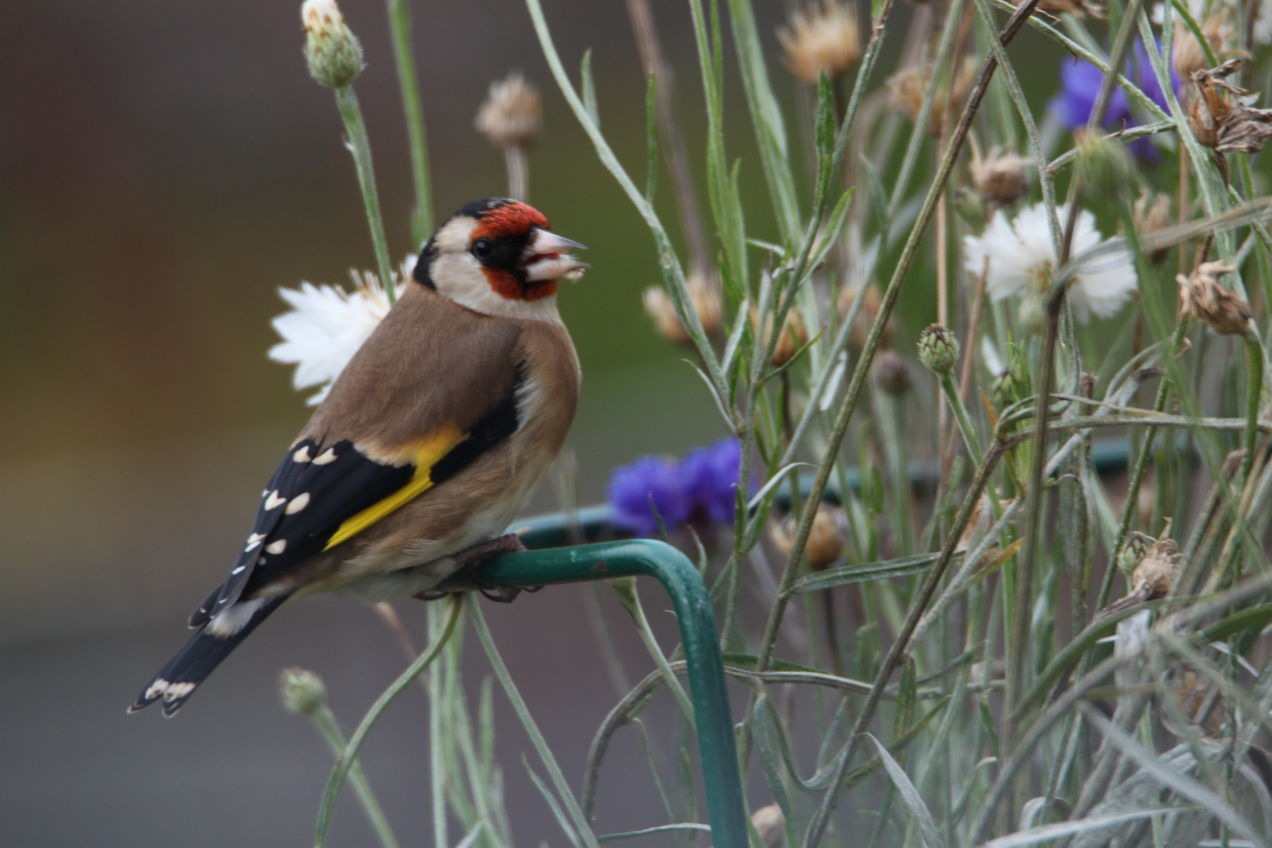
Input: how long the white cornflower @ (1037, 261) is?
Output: 0.044 m
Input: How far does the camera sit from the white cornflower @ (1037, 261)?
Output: 0.483 m
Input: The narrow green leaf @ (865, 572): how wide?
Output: 0.004 m
